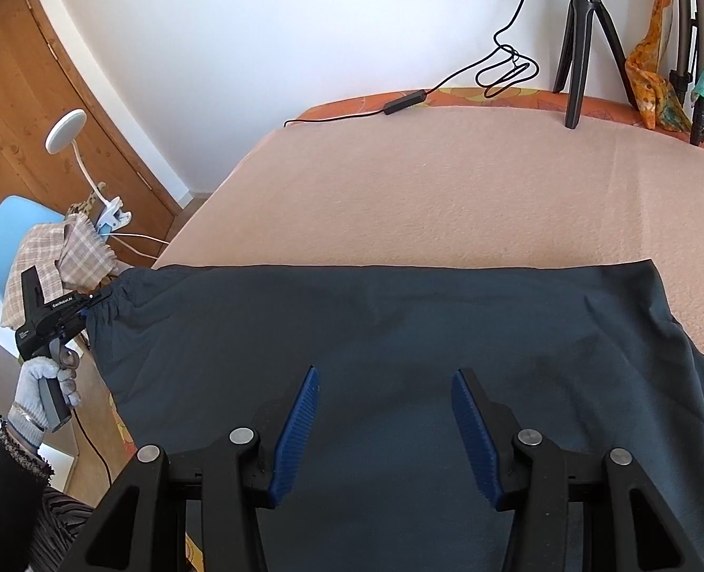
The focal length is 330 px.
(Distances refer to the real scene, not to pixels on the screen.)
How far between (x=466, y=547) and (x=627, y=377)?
4.74 inches

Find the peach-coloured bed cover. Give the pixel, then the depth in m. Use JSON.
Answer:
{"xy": [459, 178], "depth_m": 0.283}

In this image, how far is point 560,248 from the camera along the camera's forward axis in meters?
0.197

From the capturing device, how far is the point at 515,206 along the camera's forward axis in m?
0.236

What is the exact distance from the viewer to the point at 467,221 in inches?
9.75

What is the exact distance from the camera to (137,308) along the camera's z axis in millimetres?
358

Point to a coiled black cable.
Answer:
(506, 69)

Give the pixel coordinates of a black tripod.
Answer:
(587,37)

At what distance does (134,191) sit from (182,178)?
0.272 meters

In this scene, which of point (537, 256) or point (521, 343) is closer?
point (521, 343)

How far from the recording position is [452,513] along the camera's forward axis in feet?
0.414

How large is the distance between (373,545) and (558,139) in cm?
38.1

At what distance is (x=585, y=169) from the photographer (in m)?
0.227

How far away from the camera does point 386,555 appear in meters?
0.124

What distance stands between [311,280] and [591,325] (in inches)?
8.00

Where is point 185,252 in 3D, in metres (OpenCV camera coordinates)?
(-0.247, -0.049, 0.434)

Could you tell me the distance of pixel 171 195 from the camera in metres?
1.442

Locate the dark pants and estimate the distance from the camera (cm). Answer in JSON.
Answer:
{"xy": [406, 358], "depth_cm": 18.9}

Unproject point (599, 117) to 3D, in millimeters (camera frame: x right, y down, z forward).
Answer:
(291, -208, 265)

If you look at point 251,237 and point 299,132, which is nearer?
point 251,237

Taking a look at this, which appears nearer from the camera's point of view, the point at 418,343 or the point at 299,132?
the point at 418,343
